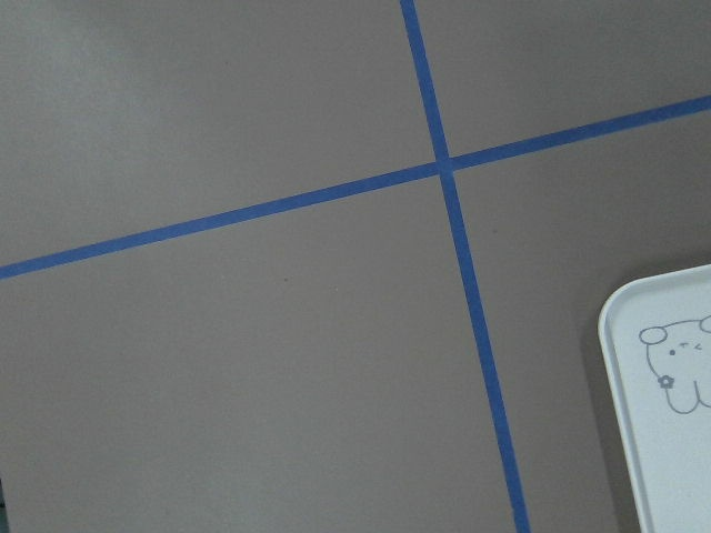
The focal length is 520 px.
dist point [622, 442] to point [656, 57] (mm): 273
depth reading for point [460, 280] (mm): 376
point [380, 319] distance from viewpoint (mm): 383
distance camera to point [656, 57] (mm): 364
